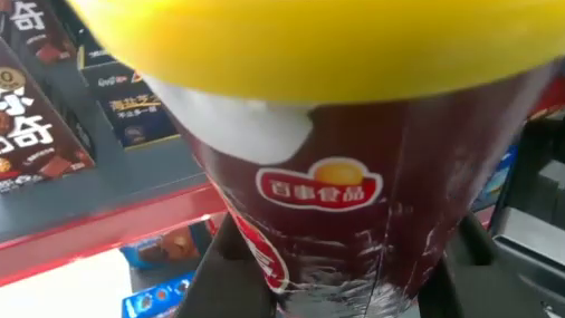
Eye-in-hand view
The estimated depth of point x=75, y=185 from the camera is 35.7 cm.
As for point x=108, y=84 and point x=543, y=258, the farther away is point x=543, y=258.
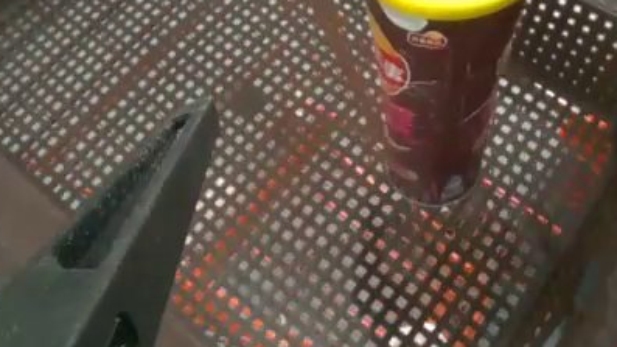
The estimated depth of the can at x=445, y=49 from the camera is 18.8 cm.
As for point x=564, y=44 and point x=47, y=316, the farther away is point x=564, y=44.
